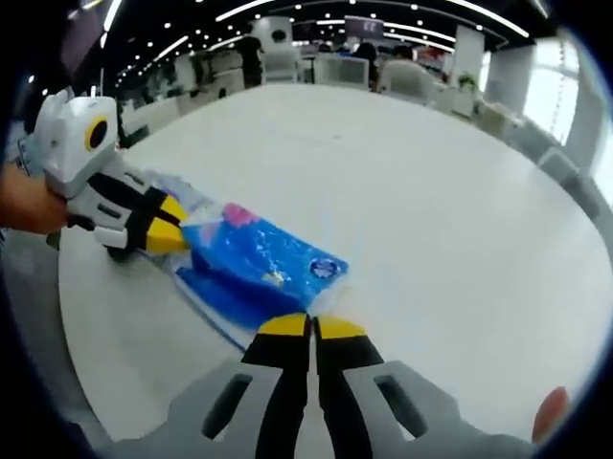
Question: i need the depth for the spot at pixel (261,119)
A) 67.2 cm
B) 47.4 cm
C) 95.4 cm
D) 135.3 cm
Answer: B) 47.4 cm

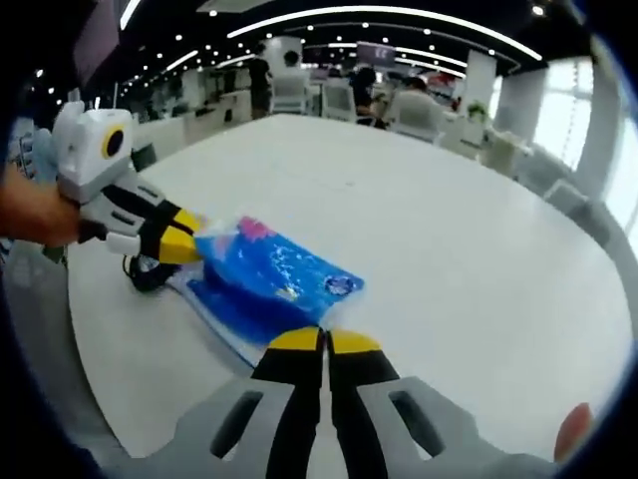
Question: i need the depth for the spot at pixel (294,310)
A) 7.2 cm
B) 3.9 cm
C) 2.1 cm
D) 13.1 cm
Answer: D) 13.1 cm

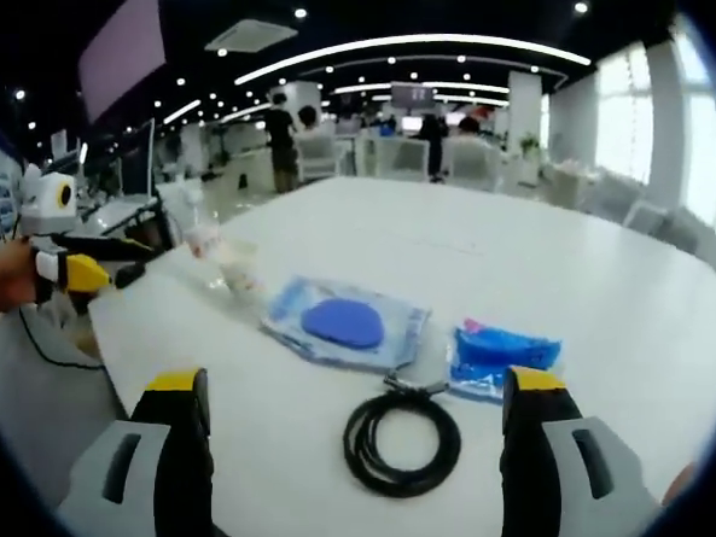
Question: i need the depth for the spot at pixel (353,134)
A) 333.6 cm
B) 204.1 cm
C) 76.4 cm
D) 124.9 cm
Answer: A) 333.6 cm

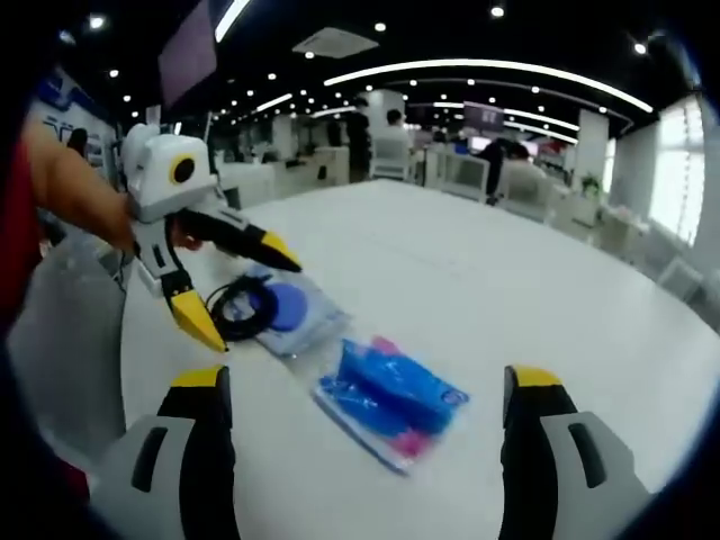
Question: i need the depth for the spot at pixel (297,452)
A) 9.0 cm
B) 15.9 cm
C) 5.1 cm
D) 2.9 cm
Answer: B) 15.9 cm

